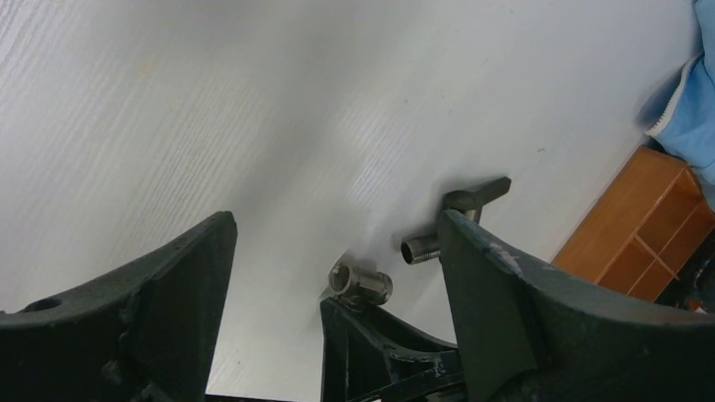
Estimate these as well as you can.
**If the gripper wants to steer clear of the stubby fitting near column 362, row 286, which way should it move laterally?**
Left.

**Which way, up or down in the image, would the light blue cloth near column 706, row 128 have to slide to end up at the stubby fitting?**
Down.

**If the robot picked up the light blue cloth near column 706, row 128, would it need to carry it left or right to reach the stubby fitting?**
Left.

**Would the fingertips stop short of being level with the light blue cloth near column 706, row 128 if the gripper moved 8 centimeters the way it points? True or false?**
True.

